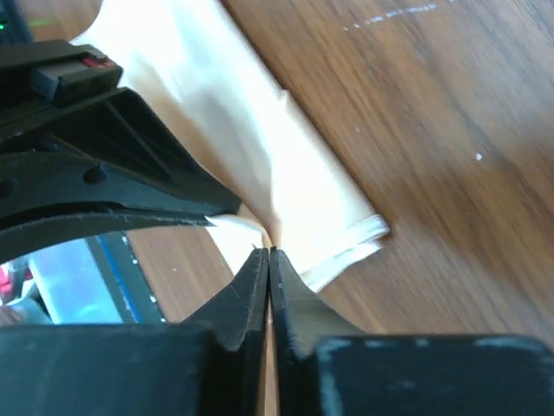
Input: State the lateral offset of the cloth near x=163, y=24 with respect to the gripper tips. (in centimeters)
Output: 6.4 cm to the left, roughly.
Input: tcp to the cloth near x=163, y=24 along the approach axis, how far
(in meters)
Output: 0.156 m ahead.
